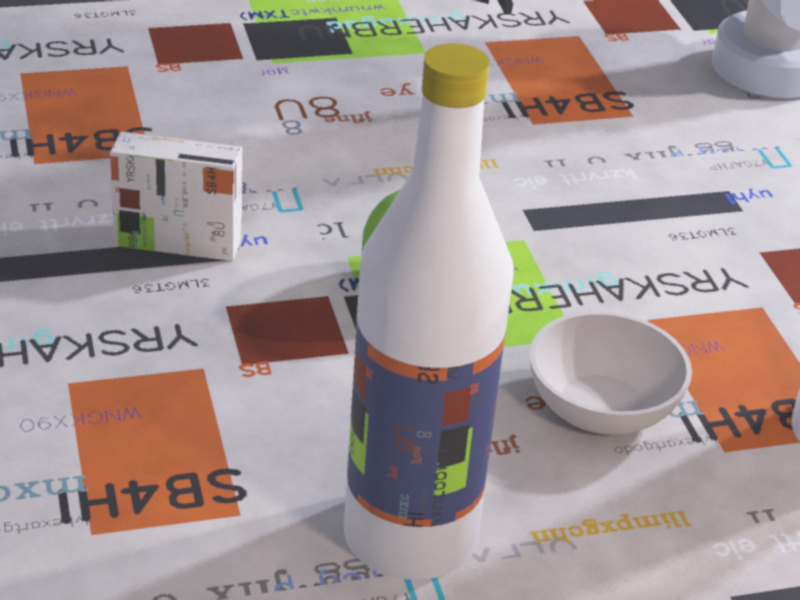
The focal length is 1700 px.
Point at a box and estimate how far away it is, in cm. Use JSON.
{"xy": [176, 195], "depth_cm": 112.2}
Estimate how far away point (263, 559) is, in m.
0.933
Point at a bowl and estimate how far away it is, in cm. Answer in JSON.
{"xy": [609, 371], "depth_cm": 107.3}
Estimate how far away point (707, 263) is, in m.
1.183
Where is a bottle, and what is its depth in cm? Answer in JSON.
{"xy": [429, 342], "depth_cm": 82.8}
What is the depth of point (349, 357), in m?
1.076
